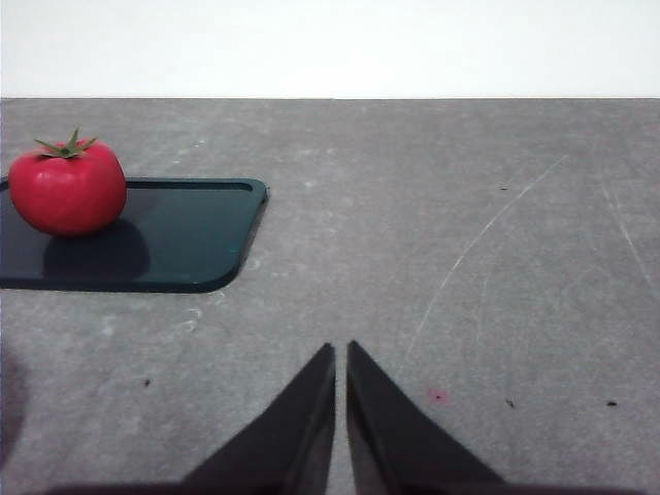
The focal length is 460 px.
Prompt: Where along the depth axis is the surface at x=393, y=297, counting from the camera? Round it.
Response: Its depth is about 31 cm.

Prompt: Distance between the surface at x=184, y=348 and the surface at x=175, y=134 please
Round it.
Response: About 36 cm, straight-line.

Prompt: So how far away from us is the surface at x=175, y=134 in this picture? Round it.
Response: The depth is 56 cm.

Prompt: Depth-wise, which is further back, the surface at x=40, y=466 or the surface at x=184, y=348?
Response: The surface at x=184, y=348 is deeper.

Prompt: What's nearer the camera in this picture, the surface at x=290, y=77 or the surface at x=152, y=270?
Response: That's the surface at x=152, y=270.

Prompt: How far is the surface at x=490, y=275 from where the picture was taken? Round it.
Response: That's 33 cm.

